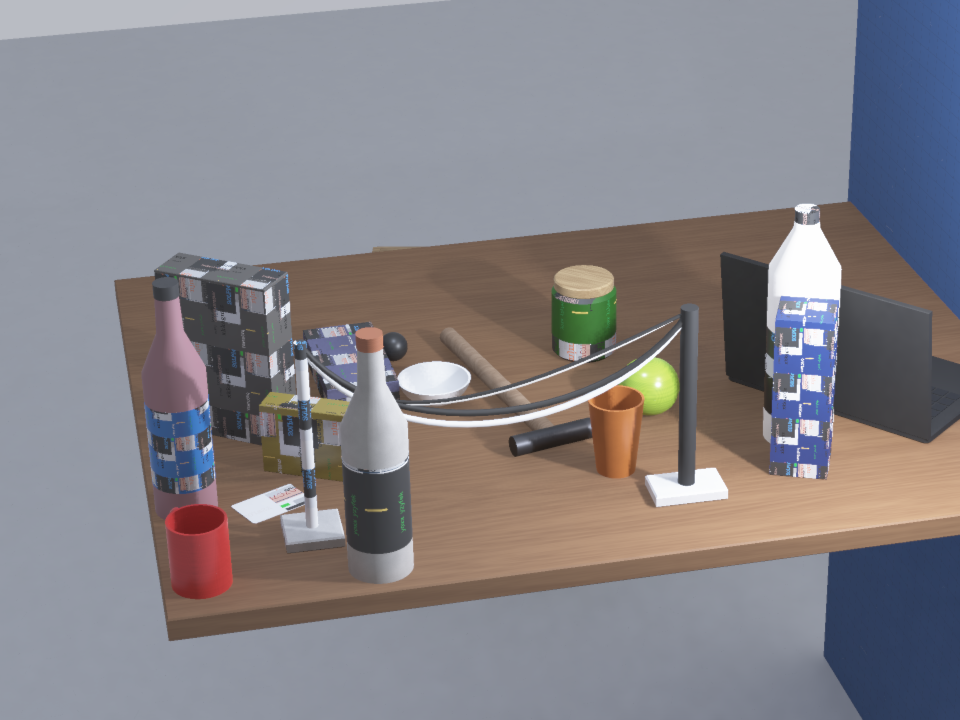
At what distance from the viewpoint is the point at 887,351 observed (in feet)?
9.238

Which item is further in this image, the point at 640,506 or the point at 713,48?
the point at 713,48

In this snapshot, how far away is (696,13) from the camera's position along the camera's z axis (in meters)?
7.117

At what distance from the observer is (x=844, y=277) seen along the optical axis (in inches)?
129.91

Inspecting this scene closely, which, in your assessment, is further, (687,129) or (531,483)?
(687,129)

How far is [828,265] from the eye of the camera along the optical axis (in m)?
2.748

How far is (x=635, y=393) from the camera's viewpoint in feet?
9.148

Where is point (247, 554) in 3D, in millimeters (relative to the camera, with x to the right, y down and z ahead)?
(-273, 228, 2655)

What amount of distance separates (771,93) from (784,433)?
3.823m

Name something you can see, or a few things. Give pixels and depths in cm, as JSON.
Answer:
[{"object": "box", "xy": [803, 386], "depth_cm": 272.7}]

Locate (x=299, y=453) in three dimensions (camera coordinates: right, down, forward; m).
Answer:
(-0.223, 0.116, 2.802)

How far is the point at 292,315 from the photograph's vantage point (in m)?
3.231

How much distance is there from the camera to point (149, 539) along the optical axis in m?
4.356

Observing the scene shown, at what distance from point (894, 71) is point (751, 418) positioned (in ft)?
2.211

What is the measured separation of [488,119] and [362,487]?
3882mm

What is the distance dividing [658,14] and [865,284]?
3.963 m

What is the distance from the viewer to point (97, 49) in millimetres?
6948

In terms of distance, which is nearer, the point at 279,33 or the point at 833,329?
the point at 833,329
